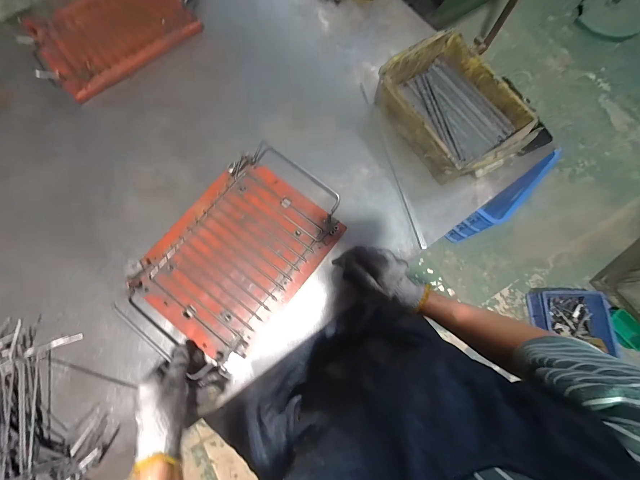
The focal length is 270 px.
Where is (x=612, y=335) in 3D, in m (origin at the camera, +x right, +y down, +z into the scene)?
(1.125, 0.368, 1.037)

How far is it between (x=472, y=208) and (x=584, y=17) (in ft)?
6.552

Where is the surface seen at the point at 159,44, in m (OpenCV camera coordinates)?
(-0.333, -0.404, 0.558)

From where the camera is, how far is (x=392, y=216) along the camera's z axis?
492 mm

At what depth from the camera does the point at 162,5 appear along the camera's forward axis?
0.581 meters

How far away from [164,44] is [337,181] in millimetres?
462

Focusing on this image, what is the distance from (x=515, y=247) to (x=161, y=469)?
139.4 centimetres

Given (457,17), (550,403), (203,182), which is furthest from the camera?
(457,17)

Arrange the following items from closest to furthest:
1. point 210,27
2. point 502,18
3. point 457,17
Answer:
1. point 210,27
2. point 502,18
3. point 457,17

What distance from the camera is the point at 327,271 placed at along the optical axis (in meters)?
0.468

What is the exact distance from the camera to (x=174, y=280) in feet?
1.479

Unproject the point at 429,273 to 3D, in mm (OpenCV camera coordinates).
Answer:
(470, 145, 1159)

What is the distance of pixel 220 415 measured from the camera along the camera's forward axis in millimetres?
555

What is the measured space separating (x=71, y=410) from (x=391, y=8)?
0.976 meters

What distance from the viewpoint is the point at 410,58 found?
49.2cm

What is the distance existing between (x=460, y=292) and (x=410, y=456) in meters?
1.065

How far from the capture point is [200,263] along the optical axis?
0.460 m

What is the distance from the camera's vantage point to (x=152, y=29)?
0.571 m

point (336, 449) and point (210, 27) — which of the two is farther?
point (210, 27)

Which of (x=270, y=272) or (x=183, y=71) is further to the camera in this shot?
(x=183, y=71)

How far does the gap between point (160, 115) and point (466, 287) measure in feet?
3.968

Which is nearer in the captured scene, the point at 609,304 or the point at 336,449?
the point at 336,449

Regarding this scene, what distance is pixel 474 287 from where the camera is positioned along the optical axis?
3.792 feet
